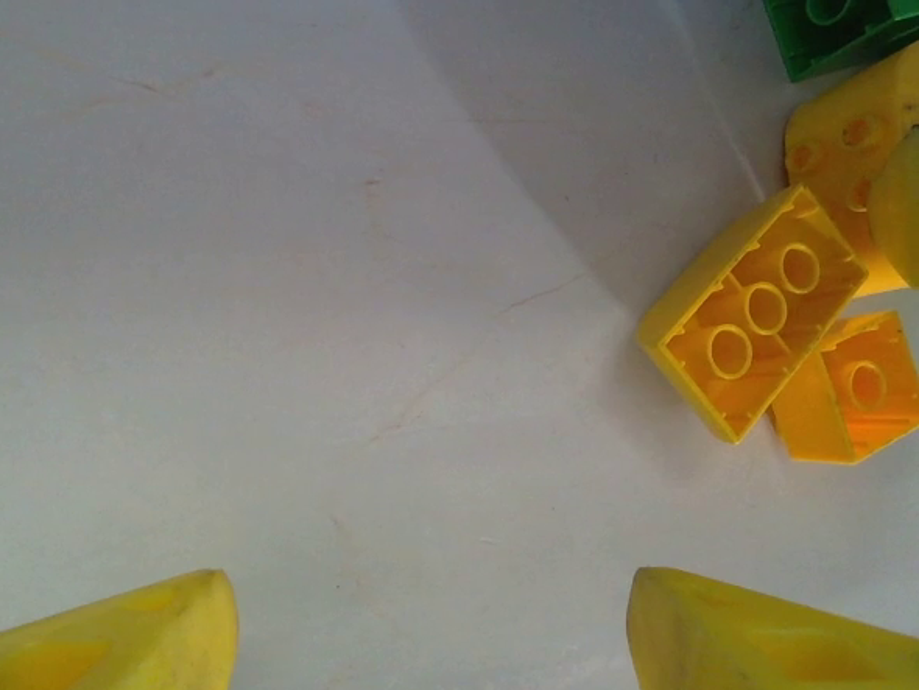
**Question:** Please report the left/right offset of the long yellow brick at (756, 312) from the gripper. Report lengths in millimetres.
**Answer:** 81 millimetres to the right

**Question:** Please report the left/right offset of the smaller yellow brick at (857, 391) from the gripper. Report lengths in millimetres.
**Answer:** 112 millimetres to the right

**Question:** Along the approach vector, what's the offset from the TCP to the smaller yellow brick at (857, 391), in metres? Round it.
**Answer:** around 0.07 metres

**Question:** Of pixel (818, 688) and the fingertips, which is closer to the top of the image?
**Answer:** the fingertips

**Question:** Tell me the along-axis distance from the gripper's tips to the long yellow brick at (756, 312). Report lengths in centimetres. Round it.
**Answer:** around 7 centimetres

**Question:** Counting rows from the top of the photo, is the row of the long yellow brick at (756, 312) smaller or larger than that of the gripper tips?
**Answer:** smaller

